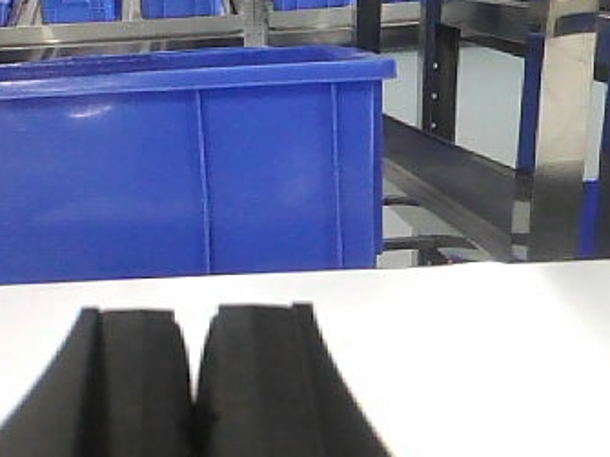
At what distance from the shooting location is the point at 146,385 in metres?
0.099

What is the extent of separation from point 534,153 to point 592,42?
3.54 inches

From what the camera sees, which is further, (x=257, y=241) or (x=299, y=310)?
(x=257, y=241)

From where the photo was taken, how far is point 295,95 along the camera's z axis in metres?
0.650

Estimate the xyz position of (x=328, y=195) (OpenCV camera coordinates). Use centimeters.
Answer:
(1.7, -2.4, 67.6)

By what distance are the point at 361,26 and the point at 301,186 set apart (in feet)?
2.524

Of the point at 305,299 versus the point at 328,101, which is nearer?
the point at 305,299

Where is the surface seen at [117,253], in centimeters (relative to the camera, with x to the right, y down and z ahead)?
(-14.1, 2.0, 67.1)

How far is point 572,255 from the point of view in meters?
0.727

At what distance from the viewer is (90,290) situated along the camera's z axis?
0.582 m

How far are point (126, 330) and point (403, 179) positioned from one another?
105.7 centimetres

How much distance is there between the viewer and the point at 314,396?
9.6cm

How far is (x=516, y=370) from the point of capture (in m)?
0.521

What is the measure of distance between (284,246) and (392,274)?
104 millimetres

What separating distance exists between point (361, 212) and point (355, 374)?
194mm

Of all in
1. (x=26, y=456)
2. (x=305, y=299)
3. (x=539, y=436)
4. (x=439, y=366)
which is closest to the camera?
(x=26, y=456)

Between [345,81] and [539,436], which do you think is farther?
[345,81]

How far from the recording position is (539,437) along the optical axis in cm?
47.1

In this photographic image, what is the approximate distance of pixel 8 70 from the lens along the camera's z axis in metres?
0.926

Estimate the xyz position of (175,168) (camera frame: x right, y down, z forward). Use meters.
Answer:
(-0.095, -0.043, 0.656)

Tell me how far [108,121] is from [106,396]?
56.2 cm

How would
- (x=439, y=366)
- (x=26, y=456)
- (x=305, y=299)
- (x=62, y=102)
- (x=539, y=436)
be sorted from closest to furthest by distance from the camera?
(x=26, y=456) < (x=539, y=436) < (x=439, y=366) < (x=305, y=299) < (x=62, y=102)

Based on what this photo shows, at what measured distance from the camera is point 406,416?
48.2cm
